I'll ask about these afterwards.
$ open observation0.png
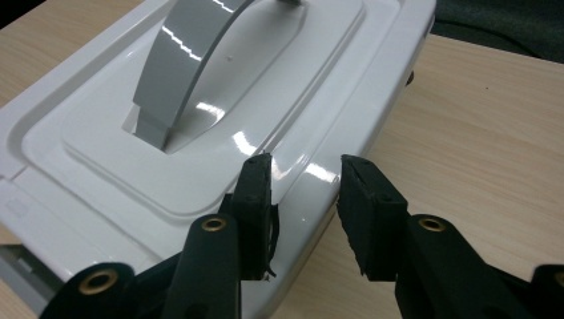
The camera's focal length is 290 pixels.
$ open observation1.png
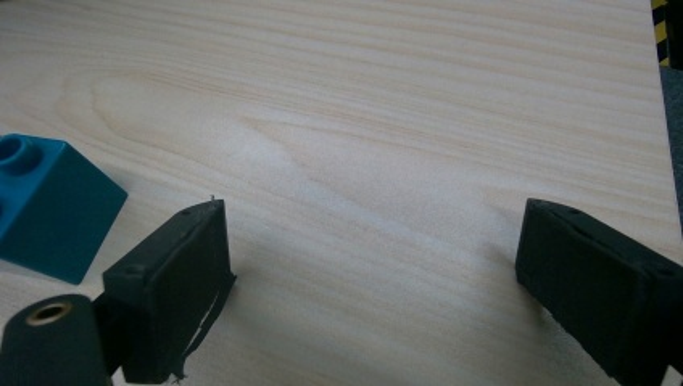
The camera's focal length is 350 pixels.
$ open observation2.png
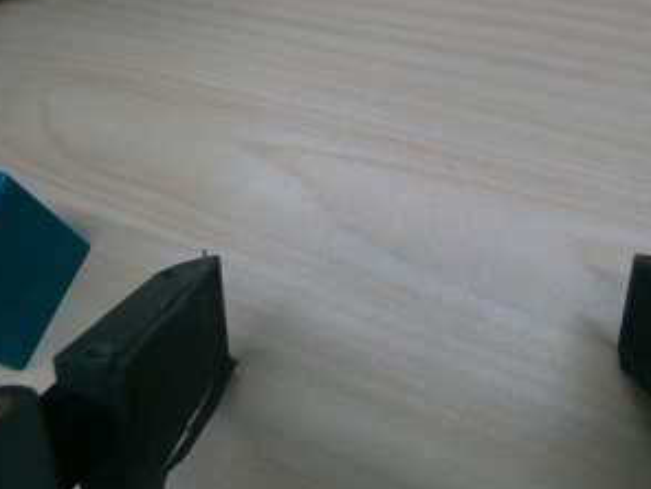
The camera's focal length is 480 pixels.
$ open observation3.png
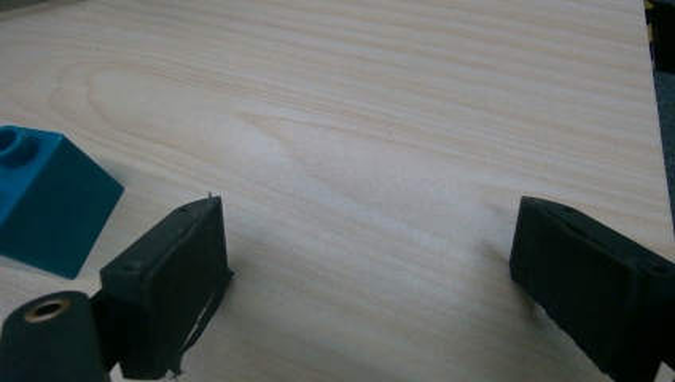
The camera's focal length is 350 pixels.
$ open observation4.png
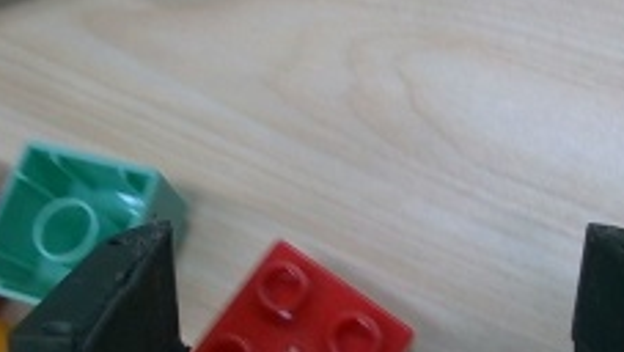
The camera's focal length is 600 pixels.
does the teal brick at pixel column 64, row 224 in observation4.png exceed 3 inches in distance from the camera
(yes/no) yes
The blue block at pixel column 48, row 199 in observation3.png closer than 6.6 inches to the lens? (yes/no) yes
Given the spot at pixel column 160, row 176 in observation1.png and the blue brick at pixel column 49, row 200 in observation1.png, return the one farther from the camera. the spot at pixel column 160, row 176 in observation1.png
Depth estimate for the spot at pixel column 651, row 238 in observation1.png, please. about 4.1 inches
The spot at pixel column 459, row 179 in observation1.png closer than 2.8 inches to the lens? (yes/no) no
